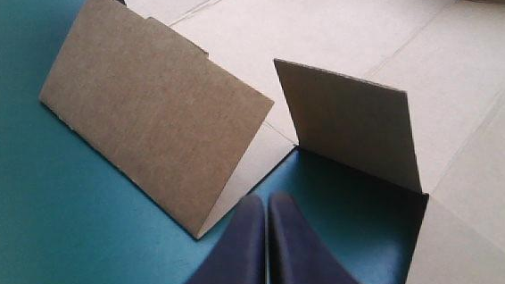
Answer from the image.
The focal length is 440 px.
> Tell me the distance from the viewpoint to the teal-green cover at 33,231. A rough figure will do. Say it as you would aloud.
twenty-eight centimetres
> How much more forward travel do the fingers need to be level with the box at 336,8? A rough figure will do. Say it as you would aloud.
thirty-seven centimetres
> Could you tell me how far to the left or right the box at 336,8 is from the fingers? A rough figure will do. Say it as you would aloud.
right eight centimetres
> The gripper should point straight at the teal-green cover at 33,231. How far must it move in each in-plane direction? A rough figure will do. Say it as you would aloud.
left fifteen centimetres / down ten centimetres
